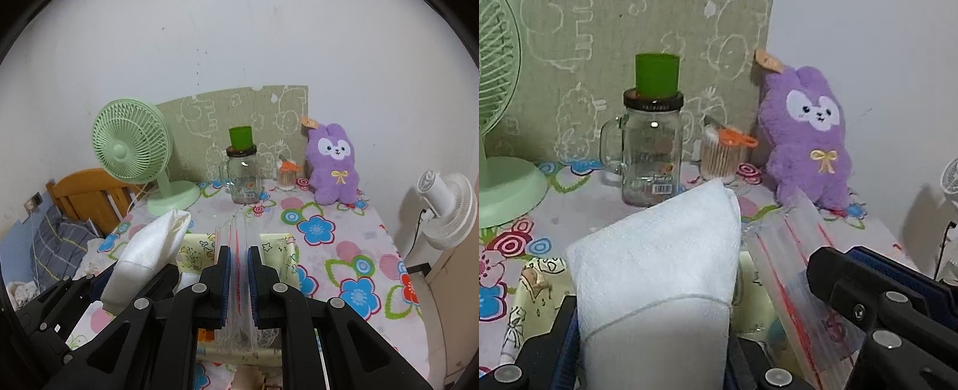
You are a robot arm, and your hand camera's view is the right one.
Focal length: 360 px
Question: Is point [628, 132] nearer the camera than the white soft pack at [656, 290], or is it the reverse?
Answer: white soft pack at [656, 290]

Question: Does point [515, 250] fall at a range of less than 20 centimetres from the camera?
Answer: no

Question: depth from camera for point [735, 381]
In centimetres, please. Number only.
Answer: 7.6

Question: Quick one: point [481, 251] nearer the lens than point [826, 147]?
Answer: yes

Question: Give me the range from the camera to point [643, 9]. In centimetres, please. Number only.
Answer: 45.8

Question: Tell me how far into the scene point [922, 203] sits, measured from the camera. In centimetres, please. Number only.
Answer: 78.7

